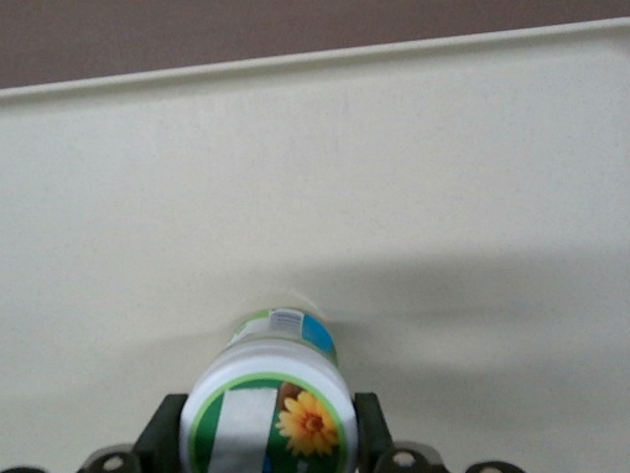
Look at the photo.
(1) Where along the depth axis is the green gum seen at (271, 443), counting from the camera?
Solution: 130 mm
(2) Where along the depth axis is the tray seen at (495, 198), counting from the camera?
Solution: 219 mm
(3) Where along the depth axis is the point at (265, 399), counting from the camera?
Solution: 130 mm
